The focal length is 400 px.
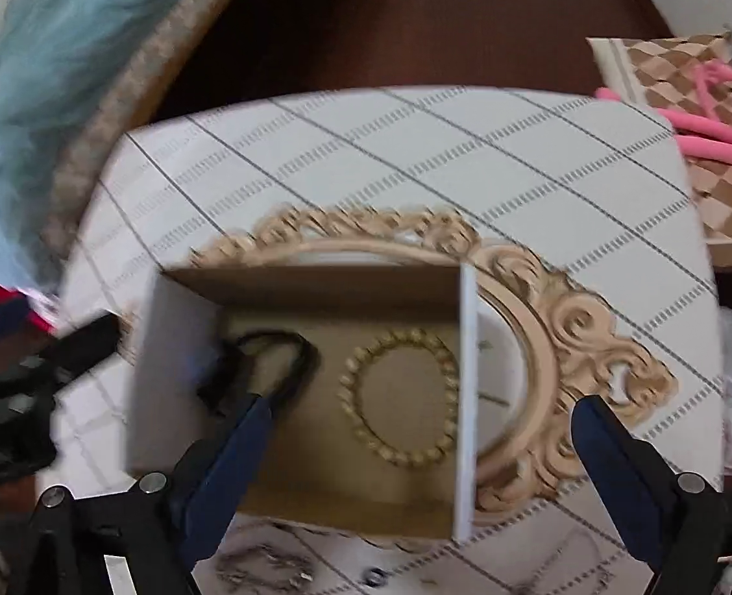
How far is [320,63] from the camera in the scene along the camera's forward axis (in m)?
0.993

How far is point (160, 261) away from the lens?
0.305 meters

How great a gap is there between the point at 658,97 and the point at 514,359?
1.954 ft

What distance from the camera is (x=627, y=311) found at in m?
0.206

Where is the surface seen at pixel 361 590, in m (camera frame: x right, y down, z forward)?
(-0.009, 0.175, 0.194)

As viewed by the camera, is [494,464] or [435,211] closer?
[494,464]

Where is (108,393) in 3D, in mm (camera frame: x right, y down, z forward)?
(-220, 80, 279)

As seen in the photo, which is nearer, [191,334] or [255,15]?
[191,334]

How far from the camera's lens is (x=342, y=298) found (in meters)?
0.224

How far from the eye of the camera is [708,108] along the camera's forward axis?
0.433 meters

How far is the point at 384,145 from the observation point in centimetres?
28.5

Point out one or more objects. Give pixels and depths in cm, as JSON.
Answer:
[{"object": "cardboard box", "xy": [304, 403], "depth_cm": 23.6}]

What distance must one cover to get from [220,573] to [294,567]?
0.200ft

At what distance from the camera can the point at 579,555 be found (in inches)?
6.69

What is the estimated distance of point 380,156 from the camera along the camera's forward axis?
0.283 meters

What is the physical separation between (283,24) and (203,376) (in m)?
1.337

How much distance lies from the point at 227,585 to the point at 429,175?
0.322 m

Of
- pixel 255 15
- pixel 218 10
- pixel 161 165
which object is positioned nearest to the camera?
pixel 161 165
